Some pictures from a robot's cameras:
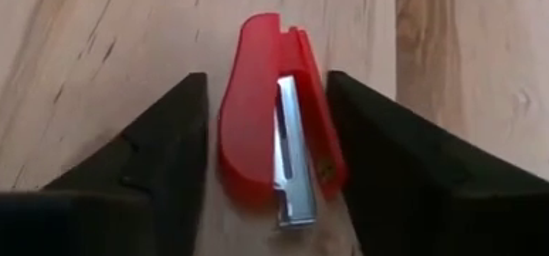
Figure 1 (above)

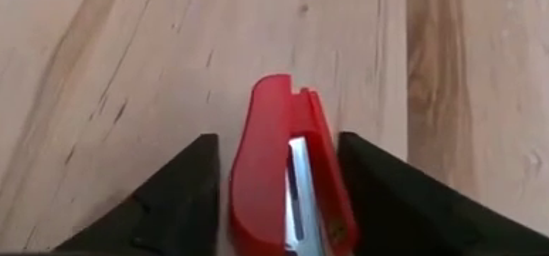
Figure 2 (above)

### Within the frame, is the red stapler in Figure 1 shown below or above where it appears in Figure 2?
above

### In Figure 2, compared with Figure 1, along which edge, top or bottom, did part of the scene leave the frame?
bottom

